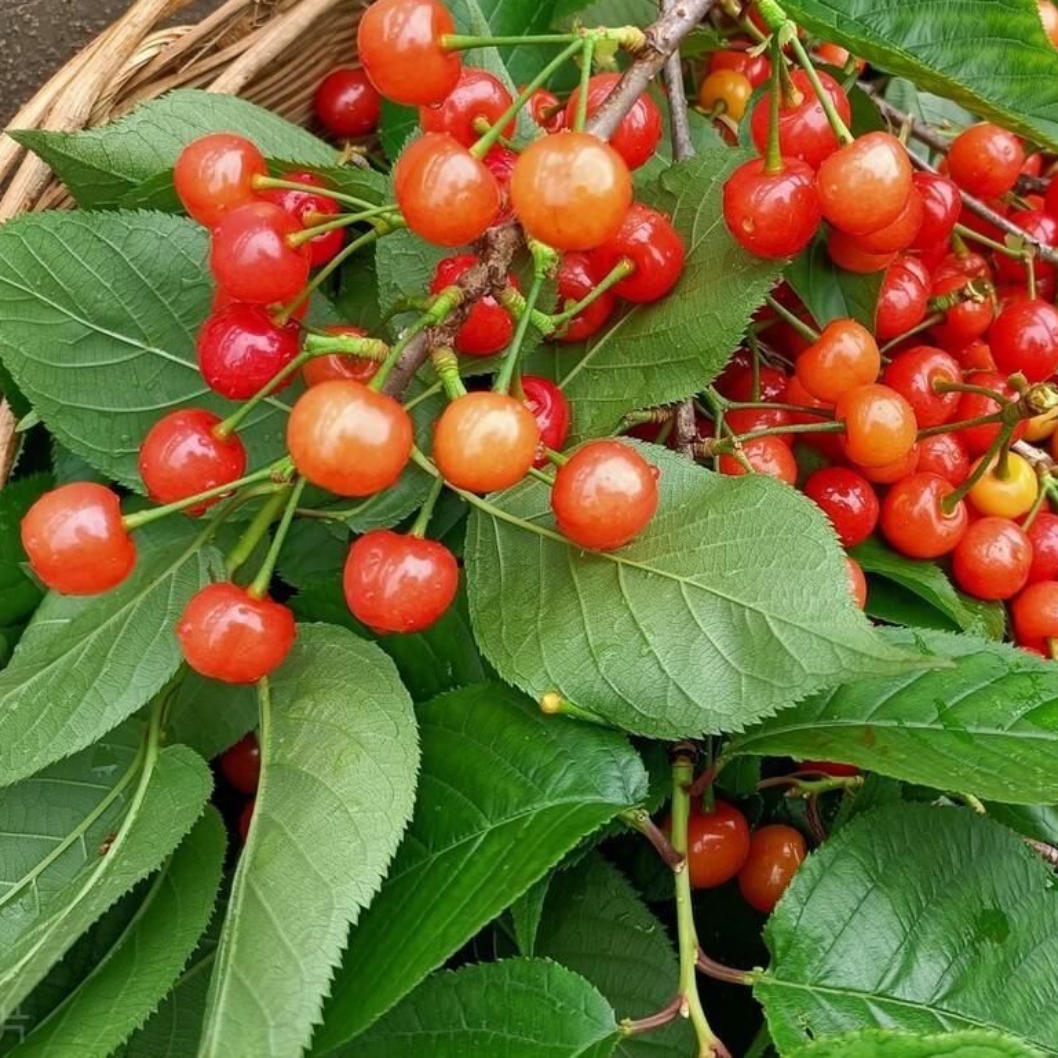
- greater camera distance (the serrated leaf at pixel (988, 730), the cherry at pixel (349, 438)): the serrated leaf
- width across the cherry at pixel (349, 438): 16 millimetres
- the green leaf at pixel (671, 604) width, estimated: 40 millimetres
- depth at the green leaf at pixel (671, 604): 241 millimetres
